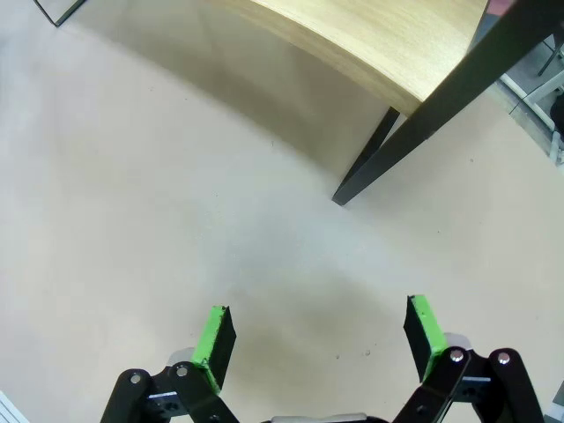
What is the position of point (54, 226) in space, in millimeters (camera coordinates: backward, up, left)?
(-246, -6, 202)

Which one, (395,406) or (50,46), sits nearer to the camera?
(395,406)

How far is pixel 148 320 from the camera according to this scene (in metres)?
0.239

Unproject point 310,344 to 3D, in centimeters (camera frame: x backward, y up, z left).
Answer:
(-23.9, -9.8, -2.8)

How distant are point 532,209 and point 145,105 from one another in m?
0.393

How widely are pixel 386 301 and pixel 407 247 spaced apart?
4.8 centimetres

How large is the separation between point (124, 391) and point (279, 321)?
6.70 inches

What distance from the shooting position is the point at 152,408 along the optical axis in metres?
0.083

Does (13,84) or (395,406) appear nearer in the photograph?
(395,406)

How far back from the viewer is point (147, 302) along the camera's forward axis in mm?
240

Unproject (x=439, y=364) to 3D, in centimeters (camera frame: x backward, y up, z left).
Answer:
(-8.2, -4.4, -5.0)

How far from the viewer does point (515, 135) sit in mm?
264

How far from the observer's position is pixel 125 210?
9.81 inches

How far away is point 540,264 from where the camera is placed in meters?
0.247

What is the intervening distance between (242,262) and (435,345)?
0.173m

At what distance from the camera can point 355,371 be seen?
236 millimetres

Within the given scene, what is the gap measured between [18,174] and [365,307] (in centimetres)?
35.4

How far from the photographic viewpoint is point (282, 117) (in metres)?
0.260

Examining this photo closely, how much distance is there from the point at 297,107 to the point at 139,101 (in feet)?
0.468

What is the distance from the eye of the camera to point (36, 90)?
262 mm
